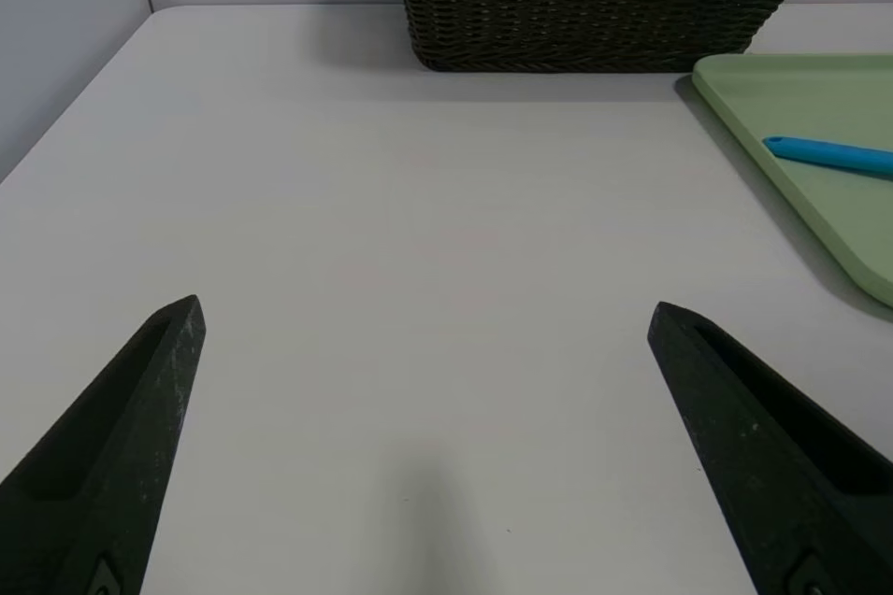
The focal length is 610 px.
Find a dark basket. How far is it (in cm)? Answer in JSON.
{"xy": [496, 34], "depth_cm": 40.9}
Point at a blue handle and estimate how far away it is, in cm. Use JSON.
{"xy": [821, 152], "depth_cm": 32.8}
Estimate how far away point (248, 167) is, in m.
0.347
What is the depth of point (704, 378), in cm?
10.1
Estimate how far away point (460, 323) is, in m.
0.252
